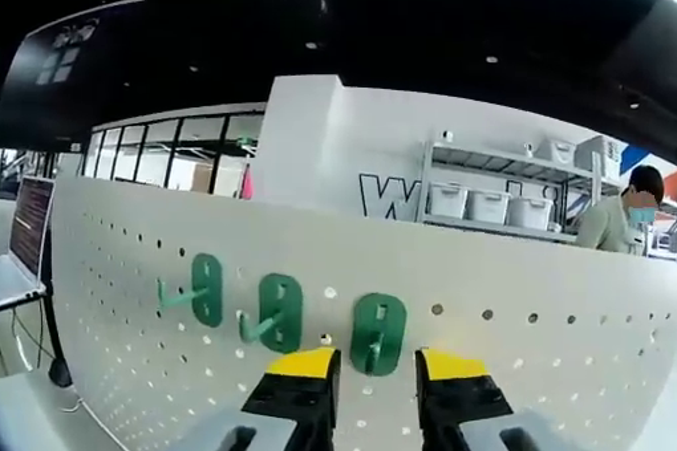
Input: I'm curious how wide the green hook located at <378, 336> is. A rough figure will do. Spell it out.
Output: twenty-four millimetres
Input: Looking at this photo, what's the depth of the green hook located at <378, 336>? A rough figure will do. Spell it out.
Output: one hundred twenty-seven millimetres
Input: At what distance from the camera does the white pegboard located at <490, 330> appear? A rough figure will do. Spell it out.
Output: one hundred twenty-one millimetres
